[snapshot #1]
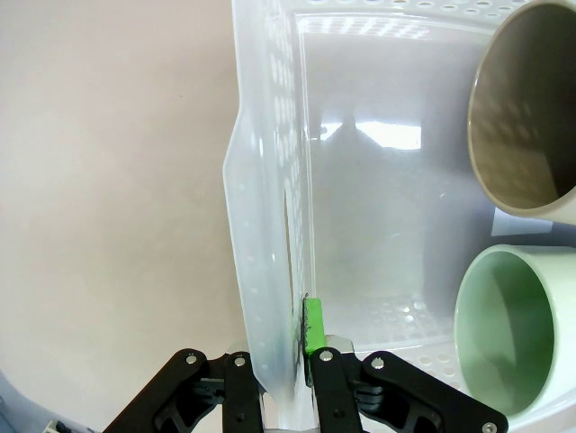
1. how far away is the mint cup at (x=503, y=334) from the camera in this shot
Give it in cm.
15.7
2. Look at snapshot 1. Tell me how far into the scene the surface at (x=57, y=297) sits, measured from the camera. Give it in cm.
22.2
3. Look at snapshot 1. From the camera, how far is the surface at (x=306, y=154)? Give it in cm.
16.1
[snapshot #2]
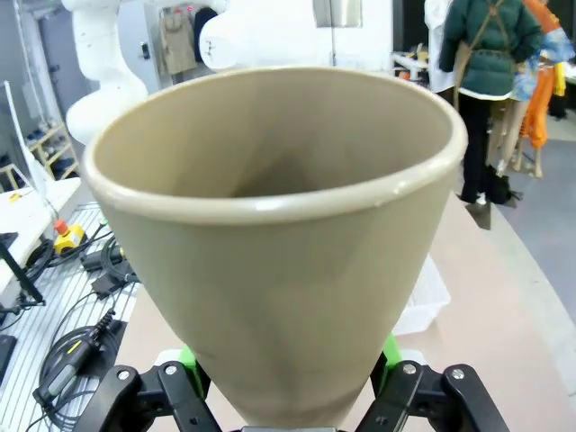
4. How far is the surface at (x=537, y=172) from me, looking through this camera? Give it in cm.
217.3
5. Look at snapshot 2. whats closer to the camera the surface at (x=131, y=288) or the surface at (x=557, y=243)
surface at (x=131, y=288)
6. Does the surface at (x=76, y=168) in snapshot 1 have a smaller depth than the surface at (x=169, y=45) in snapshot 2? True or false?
True
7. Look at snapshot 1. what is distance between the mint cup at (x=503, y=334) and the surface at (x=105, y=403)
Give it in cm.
36.0
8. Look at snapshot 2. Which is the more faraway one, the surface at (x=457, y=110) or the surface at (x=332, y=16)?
surface at (x=332, y=16)
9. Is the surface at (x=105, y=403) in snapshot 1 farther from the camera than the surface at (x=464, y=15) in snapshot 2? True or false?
False
